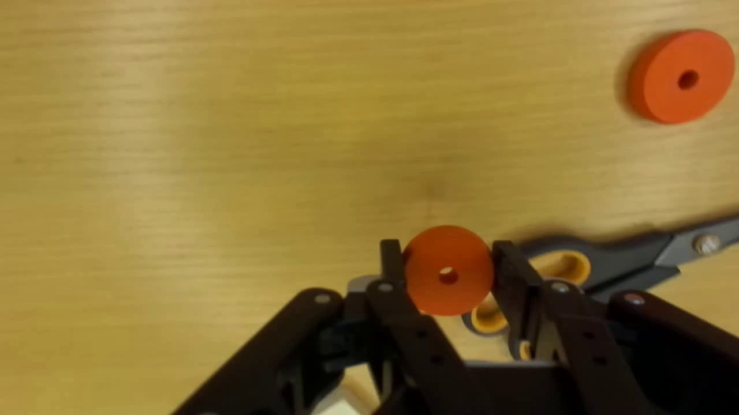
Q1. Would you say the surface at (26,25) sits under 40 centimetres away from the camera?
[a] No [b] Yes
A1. b

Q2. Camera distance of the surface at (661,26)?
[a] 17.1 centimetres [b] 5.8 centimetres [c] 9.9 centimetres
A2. a

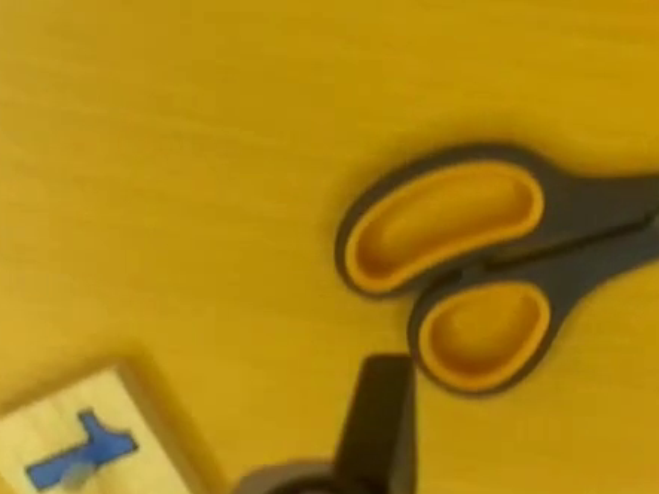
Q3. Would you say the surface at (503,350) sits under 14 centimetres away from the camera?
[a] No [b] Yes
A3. a

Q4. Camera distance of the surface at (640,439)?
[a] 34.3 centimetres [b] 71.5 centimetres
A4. a

